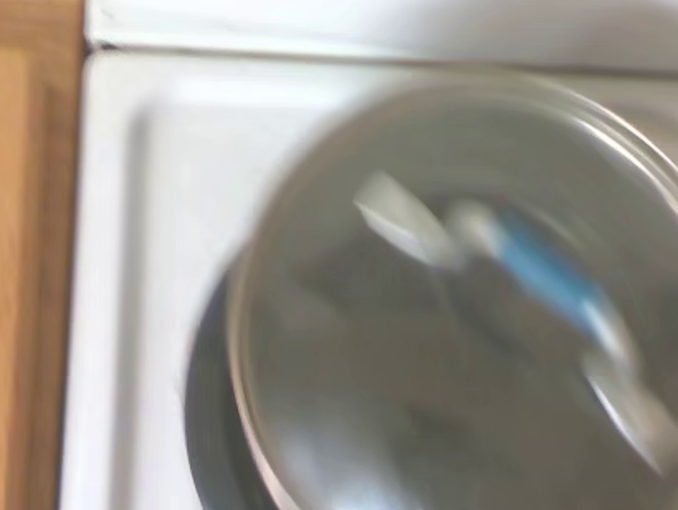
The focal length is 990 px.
### Less than 30 in between the lens and the spot at pixel x=315, y=9?
[1] No
[2] Yes
[2]

### distance the spot at pixel x=62, y=141 and the spot at pixel x=0, y=358
[1] 3 in
[2] 1 in
[3] 6 in
[4] 2 in
[1]

### Work out how far the spot at pixel x=0, y=358 is from the camera's viewpoint.
[1] 13 in
[2] 7 in
[1]

### In this picture, how far from the camera is the spot at pixel x=62, y=141?
[1] 3 in
[2] 32 in
[3] 15 in
[4] 7 in
[3]

### What is the distance between the spot at pixel x=319, y=169 and the spot at pixel x=40, y=489, measured point to point?
[1] 6 in
[2] 4 in
[1]

### Judge whether the spot at pixel x=323, y=154 lies more than 10 in away from the camera.
[1] Yes
[2] No
[1]

### How far into the scene is the spot at pixel x=319, y=169, counting from the camera?
[1] 13 in
[2] 20 in
[3] 8 in
[1]

